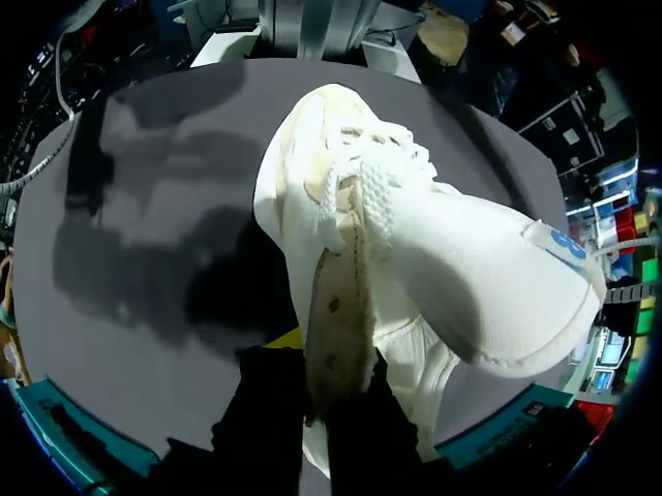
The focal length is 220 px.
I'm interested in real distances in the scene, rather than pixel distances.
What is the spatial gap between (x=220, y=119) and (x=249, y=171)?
0.300 feet

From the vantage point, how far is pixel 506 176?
0.940ft

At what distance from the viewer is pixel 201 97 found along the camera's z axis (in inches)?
8.42

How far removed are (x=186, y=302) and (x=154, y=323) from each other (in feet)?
0.175

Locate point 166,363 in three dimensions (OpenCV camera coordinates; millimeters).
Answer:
(-173, 126, 167)

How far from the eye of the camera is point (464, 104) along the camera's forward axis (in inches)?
11.71

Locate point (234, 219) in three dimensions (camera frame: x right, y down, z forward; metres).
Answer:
(-0.089, -0.028, 0.204)

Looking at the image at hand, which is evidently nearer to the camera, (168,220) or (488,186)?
(168,220)

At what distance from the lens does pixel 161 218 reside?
190mm

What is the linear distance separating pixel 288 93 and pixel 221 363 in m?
0.328

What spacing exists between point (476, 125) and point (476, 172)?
0.125 m

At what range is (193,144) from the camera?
20.6 cm

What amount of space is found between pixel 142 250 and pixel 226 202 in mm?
115

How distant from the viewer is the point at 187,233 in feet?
0.635

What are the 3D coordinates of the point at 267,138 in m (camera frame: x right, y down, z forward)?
(-0.064, -0.123, 0.220)

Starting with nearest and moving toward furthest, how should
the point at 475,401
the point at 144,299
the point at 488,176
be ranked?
the point at 144,299 < the point at 475,401 < the point at 488,176

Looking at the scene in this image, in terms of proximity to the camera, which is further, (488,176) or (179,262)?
(488,176)

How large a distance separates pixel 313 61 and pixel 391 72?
51.3 cm

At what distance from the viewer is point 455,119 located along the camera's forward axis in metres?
0.281

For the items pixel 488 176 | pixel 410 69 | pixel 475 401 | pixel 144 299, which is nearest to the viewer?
pixel 144 299

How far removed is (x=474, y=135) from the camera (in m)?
0.284

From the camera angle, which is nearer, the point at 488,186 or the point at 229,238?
the point at 229,238

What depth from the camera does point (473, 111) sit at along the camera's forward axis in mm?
300
